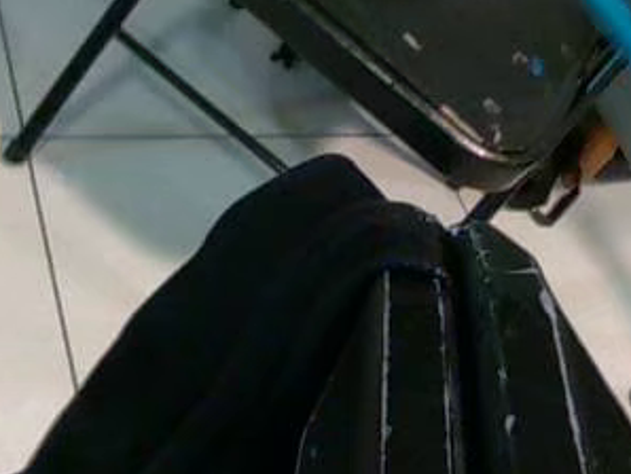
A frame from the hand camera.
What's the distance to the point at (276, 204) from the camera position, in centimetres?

About 11.6 centimetres

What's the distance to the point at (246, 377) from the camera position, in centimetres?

About 10.7 centimetres

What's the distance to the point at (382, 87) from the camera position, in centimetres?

About 63.4 centimetres

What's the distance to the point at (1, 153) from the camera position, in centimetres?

About 88.4 centimetres

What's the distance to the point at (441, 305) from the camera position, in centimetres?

About 8.5 centimetres

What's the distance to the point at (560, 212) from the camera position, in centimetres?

About 121.3 centimetres

